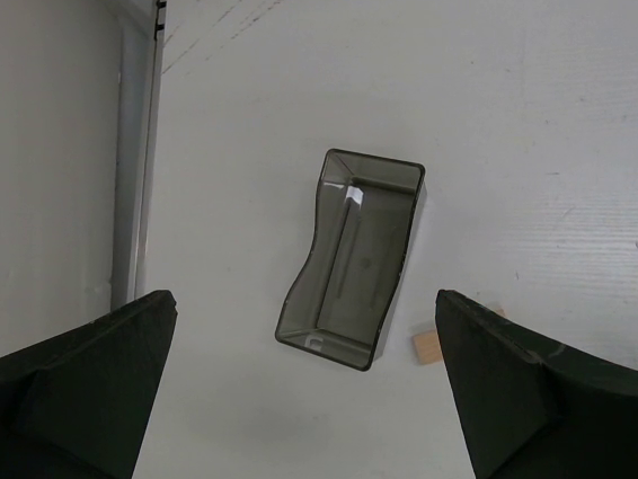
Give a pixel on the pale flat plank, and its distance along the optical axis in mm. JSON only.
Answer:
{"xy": [427, 347], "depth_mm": 357}

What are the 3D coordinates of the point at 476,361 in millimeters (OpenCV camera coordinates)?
(40, 31, 111)

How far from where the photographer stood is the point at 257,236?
0.437m

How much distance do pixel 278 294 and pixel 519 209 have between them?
22.5 centimetres

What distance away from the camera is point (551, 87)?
0.368 m

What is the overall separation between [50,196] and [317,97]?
12.04 inches

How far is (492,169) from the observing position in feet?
1.226

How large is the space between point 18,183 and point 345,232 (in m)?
0.330

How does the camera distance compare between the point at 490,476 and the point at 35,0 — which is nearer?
the point at 490,476

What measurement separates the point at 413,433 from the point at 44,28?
1.827 feet

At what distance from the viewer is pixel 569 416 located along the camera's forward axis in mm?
69

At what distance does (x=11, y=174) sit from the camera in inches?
17.01

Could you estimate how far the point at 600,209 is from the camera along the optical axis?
34.3cm

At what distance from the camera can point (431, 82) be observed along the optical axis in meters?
0.402

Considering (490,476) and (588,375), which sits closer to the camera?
(588,375)

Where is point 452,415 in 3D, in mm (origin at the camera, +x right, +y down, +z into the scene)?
(109, 144, 355)

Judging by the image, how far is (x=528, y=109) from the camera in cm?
37.1

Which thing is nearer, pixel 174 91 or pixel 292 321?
pixel 292 321
